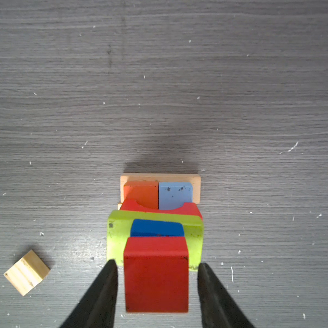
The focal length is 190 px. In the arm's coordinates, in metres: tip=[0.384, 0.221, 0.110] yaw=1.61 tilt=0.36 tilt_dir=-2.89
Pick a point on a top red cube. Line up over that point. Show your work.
Top red cube: pixel (156, 274)
Where the gripper would land: (158, 271)
Gap right in the picture ≈ 0.000 m
Gap up in the picture ≈ 0.005 m
Picture right, in the arm's axes = (cos(yaw), sin(yaw)) = (cos(1.61), sin(1.61)) = (-0.039, 0.999)
Picture up, in the arm's axes = (-sin(yaw), cos(yaw)) = (-0.999, -0.039)
Move = gap right × picture right + gap up × picture up = 0.000 × (-0.039, 0.999) + 0.005 × (-0.999, -0.039) = (-0.005, 0.000) m
Goal = tip + move = (0.384, 0.221) + (-0.005, 0.000) = (0.379, 0.221) m
Length of the move = √((-0.005)² + 0.000²) = 0.005 m
Lined up before the move (within 0.02 m)? 0.005 < 0.02, so yes
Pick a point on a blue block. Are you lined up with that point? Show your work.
Blue block: pixel (156, 228)
Where the gripper would land: (158, 271)
Gap right in the picture ≈ -0.002 m
Gap up in the picture ≈ 0.013 m
Picture right, in the arm's axes = (cos(yaw), sin(yaw)) = (cos(1.61), sin(1.61)) = (-0.039, 0.999)
Picture up, in the arm's axes = (-sin(yaw), cos(yaw)) = (-0.999, -0.039)
Move = gap right × picture right + gap up × picture up = -0.002 × (-0.039, 0.999) + 0.013 × (-0.999, -0.039) = (-0.013, -0.003) m
Goal = tip + move = (0.384, 0.221) + (-0.013, -0.003) = (0.371, 0.218) m
Length of the move = √((-0.013)² + (-0.003)²) = 0.013 m
Lined up (within 0.02 m)? 0.013 < 0.02, so yes
